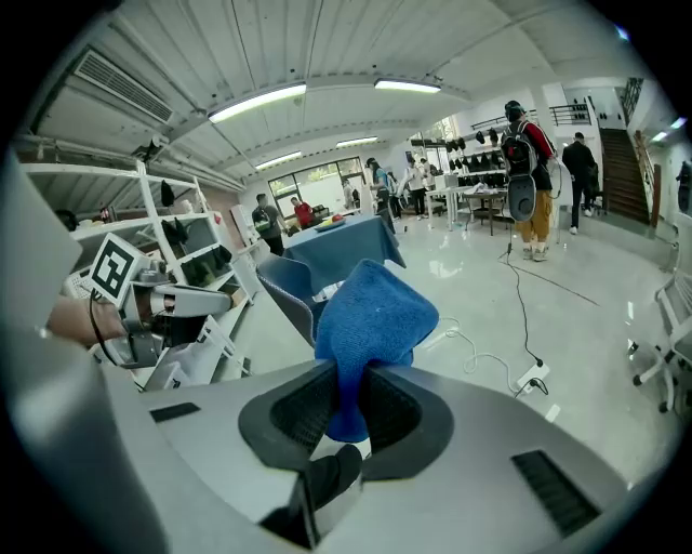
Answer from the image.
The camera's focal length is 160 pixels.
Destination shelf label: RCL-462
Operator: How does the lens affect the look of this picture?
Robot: It is a wide fisheye view that bends straight lines and leaves the corners dark.
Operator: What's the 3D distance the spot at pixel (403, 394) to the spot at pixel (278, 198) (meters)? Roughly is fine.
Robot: 5.8
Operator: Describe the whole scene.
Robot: A gripper holds a piece of fabric in a large, bright indoor space with a shiny pale floor and ceiling lights. White shelves stand on the left, a covered table is in the middle, and a staircase is on the right. Several people are standing or walking around in the background.
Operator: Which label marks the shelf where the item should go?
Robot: The item should go to the shelf labelled RCL-462.
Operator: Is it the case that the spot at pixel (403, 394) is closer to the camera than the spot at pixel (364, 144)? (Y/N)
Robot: Y
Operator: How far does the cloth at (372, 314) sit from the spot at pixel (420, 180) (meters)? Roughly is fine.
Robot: 4.3
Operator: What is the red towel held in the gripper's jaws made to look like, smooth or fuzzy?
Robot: Fuzzy, but it's blue, not red.
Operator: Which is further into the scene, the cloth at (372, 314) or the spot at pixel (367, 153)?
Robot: spot at pixel (367, 153)
